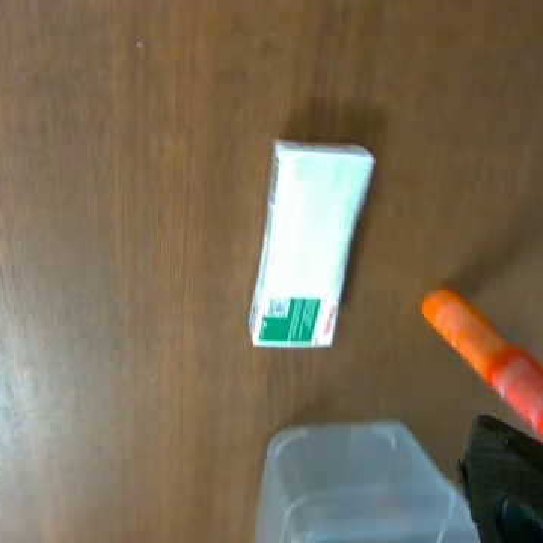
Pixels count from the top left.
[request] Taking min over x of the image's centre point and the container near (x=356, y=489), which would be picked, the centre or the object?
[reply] the centre
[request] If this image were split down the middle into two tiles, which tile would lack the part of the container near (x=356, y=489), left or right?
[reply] left
